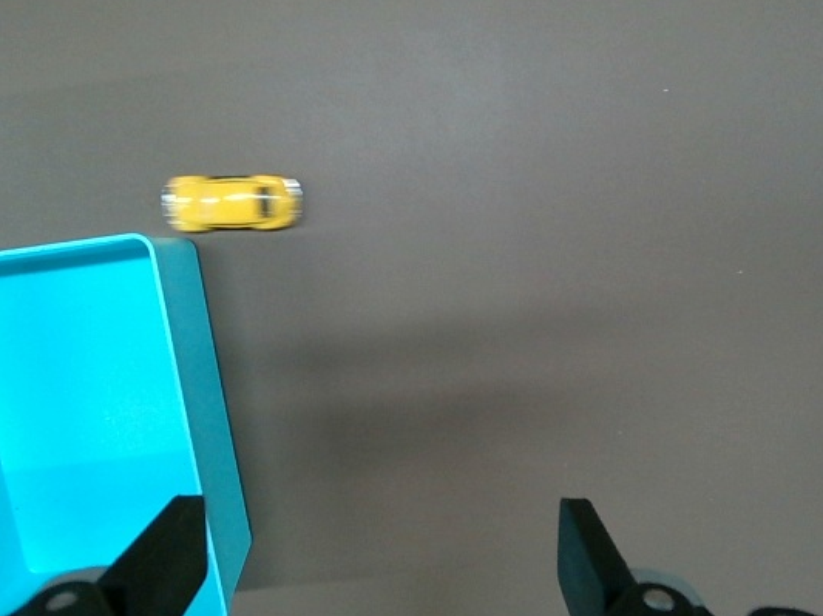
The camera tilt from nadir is 11°.
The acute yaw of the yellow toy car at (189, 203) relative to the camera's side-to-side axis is 0°.
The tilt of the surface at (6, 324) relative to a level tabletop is 1°.
